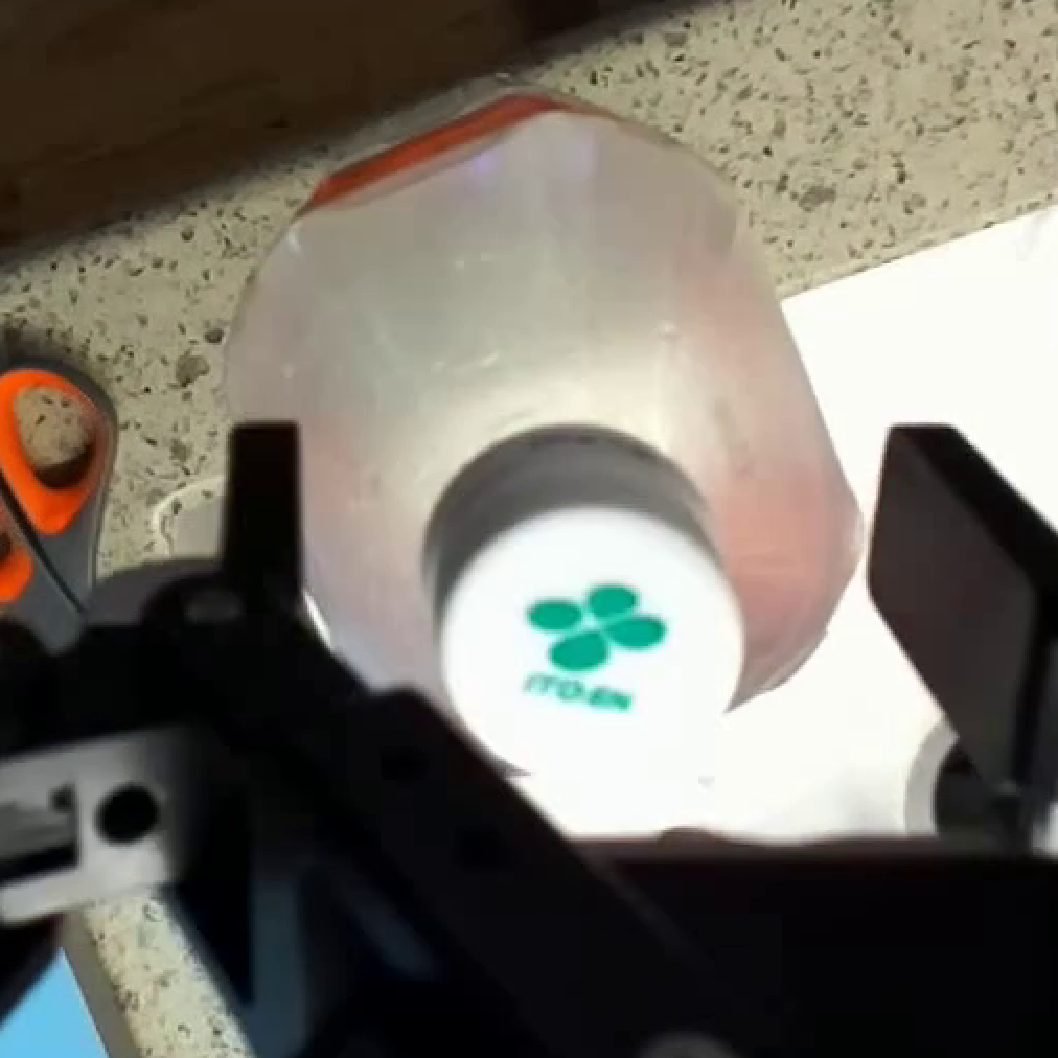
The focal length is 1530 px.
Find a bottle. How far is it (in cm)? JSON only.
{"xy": [513, 343], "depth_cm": 18.0}
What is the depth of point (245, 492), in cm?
14.7
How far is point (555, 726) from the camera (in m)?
0.146
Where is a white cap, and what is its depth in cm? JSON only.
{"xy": [588, 609], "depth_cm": 14.3}
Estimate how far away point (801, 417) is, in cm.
19.7
